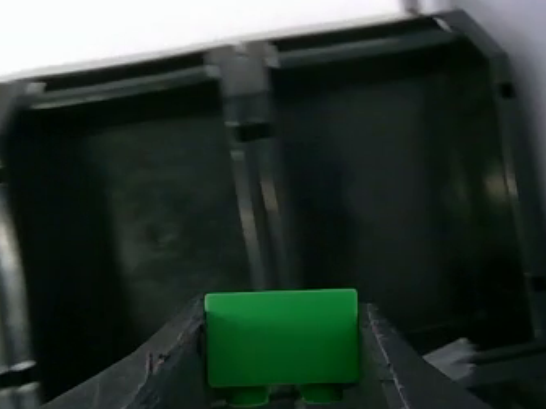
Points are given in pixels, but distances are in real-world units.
Prompt: how far point (93, 120) from point (519, 93)
Roughly is fine.
Response: 223 millimetres.

Prompt: how far point (324, 177) from point (472, 101)
Roughly is fine.
Response: 91 millimetres.

Prompt: how far point (200, 77) from point (18, 119)
Roughly is fine.
Response: 91 millimetres.

Prompt: What's the depth of point (519, 93) in this frame? Roughly is fine.
Response: 321 millimetres.

Prompt: So how far away from us is point (200, 77) in this picture? Roughly is fine.
Response: 321 millimetres.

Prompt: Depth of point (18, 119) from the viewer? Roughly is fine.
Response: 321 millimetres.

Prompt: How far does point (93, 120) lie from the point of view of this shot? Roughly is fine.
Response: 349 millimetres.

Prompt: Quick one: depth of point (472, 101)? Roughly is fine.
Response: 317 millimetres.

